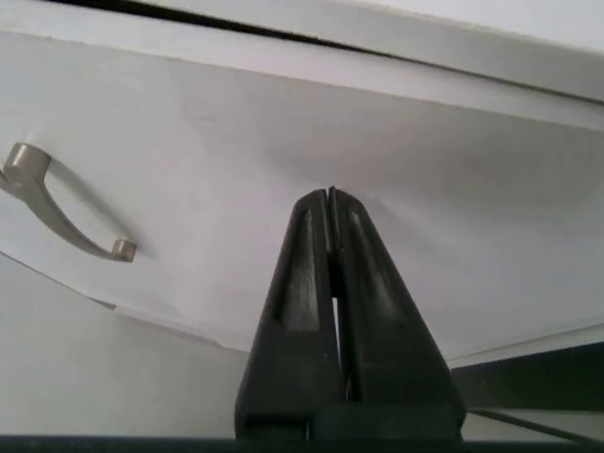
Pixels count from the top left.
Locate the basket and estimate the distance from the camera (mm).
not found

Distance between the spot at (429, 242) and the spot at (506, 230) please
(in mm) Roughly is fine.
about 28 millimetres

